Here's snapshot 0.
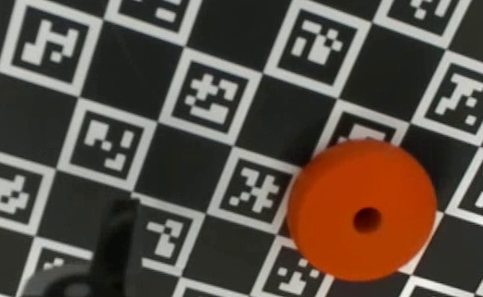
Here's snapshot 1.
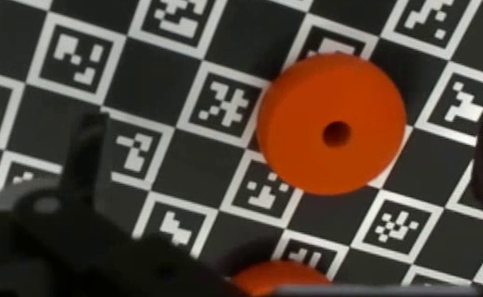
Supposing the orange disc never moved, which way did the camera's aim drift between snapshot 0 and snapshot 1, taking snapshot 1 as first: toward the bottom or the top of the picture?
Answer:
the top
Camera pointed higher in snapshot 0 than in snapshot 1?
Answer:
yes
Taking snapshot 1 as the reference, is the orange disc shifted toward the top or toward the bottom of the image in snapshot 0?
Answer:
toward the bottom
